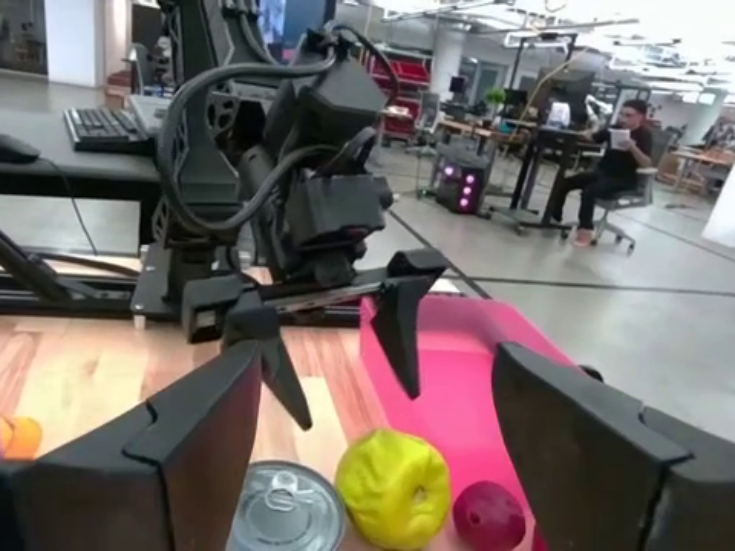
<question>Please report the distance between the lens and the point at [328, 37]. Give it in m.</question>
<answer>0.306</answer>
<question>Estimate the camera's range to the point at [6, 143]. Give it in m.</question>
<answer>0.765</answer>
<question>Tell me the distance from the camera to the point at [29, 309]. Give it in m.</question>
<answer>0.497</answer>
